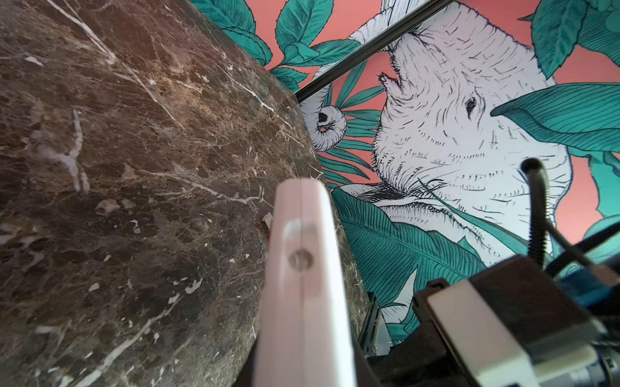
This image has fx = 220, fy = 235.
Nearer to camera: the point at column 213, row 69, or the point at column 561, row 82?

the point at column 213, row 69

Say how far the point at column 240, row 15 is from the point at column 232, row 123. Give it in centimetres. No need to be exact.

30 cm

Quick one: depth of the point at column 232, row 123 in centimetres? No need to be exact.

39 cm

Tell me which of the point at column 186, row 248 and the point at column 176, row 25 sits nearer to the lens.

the point at column 186, row 248

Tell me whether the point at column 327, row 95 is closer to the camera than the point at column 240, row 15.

no

